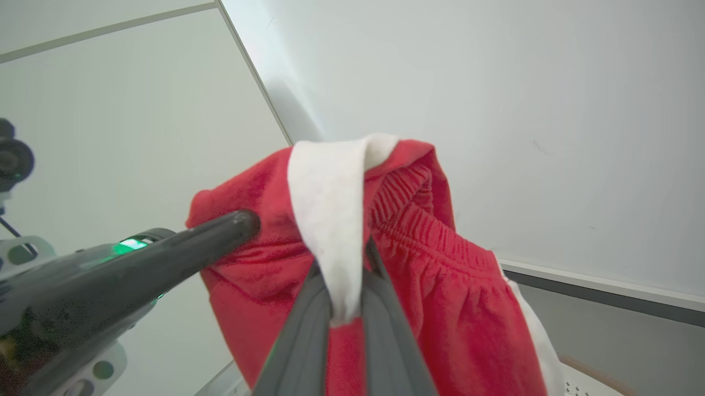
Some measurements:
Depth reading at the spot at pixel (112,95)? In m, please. The spot at pixel (112,95) sits 0.411 meters from the camera.
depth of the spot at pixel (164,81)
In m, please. Relative to the camera, the spot at pixel (164,81) sits at a depth of 0.455 meters.
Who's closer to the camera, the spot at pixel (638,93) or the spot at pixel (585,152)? When the spot at pixel (638,93) and the spot at pixel (585,152) are compared by distance to the camera, the closer is the spot at pixel (638,93).
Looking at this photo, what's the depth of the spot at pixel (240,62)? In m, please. Looking through the camera, the spot at pixel (240,62) is about 0.519 meters away.
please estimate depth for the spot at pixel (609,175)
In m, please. Along the camera's viewing axis, the spot at pixel (609,175) is 0.400 meters out.
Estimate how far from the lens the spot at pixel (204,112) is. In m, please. The spot at pixel (204,112) appears at a camera distance of 0.492 meters.
